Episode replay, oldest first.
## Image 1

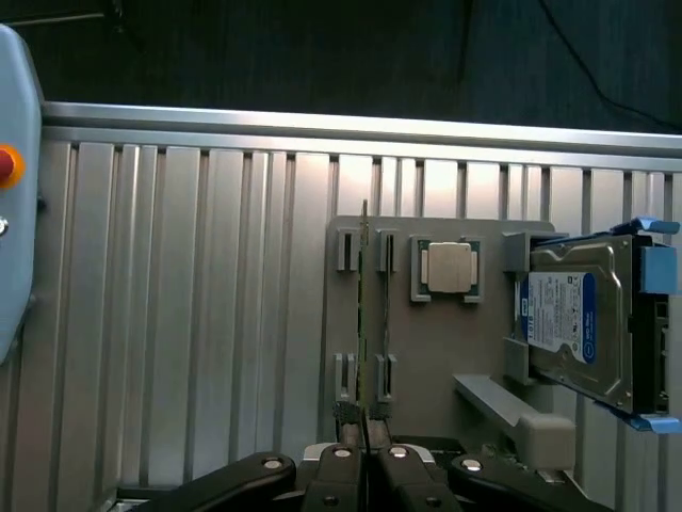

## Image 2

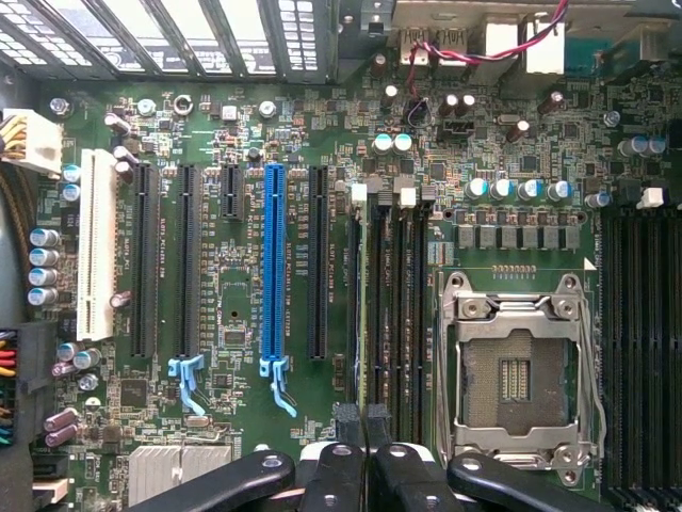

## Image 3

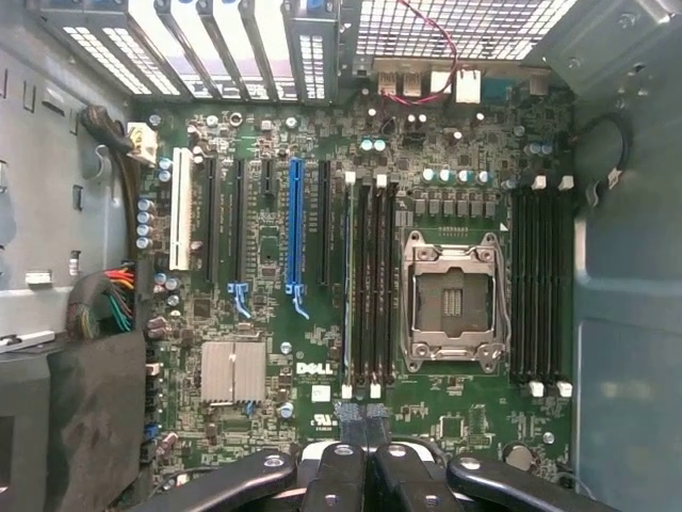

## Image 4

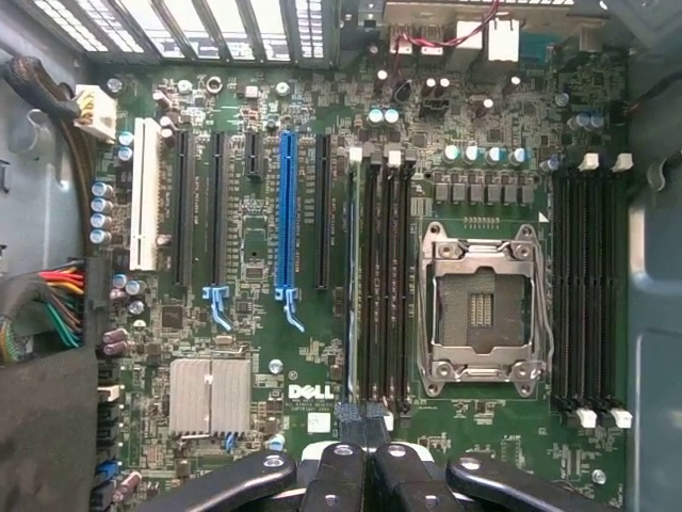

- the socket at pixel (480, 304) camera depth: 0.249 m.
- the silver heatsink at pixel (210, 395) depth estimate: 0.239 m.
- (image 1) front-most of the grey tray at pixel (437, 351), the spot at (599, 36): The grey tray at pixel (437, 351).
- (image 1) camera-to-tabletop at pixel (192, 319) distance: 0.380 m.
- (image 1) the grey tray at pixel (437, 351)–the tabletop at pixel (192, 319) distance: 0.223 m.
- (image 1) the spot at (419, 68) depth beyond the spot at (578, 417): 0.878 m.
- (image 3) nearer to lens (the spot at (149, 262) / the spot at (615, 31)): The spot at (615, 31).
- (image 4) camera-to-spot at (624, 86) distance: 0.258 m.
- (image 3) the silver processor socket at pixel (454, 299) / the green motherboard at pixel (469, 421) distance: 0.091 m.
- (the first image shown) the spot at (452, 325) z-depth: 0.378 m.
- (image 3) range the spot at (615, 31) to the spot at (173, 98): 0.277 m.
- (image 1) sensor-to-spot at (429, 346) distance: 0.377 m.
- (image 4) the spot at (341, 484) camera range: 0.083 m.
